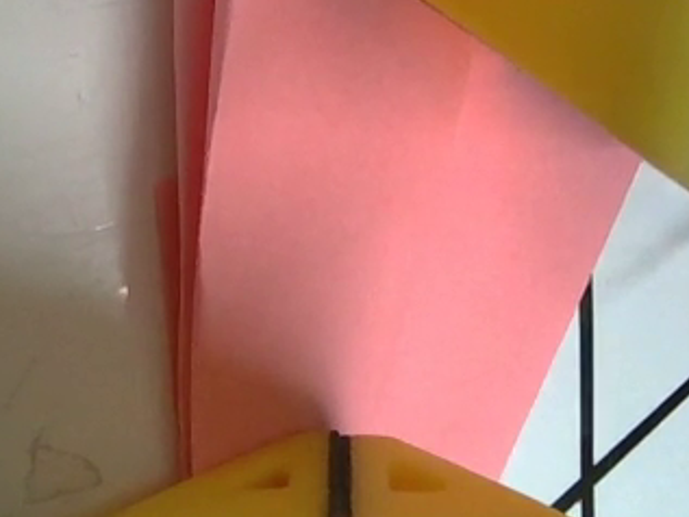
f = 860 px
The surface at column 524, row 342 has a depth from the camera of 12 centimeters.
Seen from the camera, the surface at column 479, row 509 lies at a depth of 8 centimeters.
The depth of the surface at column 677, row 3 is 5 centimeters.
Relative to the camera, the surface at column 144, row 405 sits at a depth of 8 centimeters.
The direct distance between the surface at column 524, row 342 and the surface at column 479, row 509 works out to 5 centimeters.
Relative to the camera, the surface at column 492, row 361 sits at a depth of 12 centimeters.
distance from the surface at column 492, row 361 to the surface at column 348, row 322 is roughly 3 centimeters
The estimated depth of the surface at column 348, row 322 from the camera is 9 centimeters.
